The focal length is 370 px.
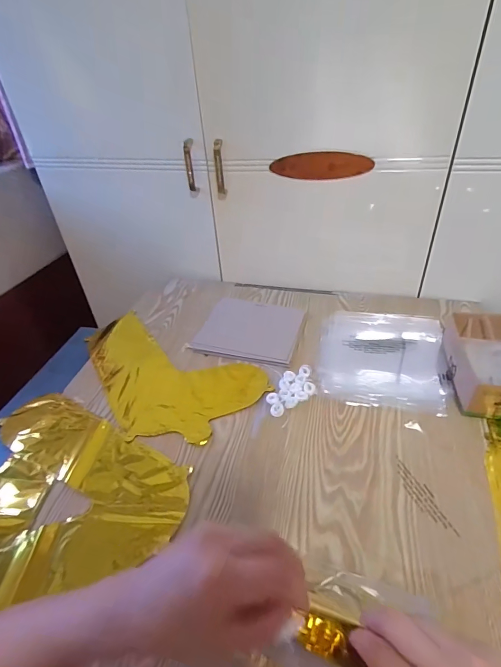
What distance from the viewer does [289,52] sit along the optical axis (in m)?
0.658

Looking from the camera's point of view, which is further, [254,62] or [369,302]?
[369,302]

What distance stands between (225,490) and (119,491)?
14.4cm

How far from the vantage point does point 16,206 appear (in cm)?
111.9

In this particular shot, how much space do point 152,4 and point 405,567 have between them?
151.0 cm

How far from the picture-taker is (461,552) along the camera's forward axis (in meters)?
0.417

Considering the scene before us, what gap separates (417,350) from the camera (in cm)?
69.2

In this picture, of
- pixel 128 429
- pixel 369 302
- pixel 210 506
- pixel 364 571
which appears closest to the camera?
pixel 364 571

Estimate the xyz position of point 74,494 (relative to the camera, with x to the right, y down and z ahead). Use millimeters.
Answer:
(-236, 217, 495)

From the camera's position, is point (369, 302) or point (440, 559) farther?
point (369, 302)

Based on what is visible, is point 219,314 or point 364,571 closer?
point 364,571

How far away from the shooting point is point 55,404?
24.86 inches

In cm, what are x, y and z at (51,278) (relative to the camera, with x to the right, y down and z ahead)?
(-58.1, -16.1, 107.3)

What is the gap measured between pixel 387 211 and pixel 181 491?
0.678 metres

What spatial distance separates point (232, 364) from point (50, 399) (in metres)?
0.326

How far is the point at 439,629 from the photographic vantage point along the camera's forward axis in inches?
8.96

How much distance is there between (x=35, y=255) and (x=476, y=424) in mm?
1359

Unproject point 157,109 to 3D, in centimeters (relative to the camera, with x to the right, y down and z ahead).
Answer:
(-31.6, -76.3, 124.9)

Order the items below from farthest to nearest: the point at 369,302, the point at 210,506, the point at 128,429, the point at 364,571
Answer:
1. the point at 369,302
2. the point at 128,429
3. the point at 210,506
4. the point at 364,571

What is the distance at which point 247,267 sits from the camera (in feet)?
3.040

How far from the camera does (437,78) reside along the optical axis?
0.625 metres

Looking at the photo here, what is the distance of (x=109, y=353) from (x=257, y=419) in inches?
13.72

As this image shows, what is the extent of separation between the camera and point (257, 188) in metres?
0.801
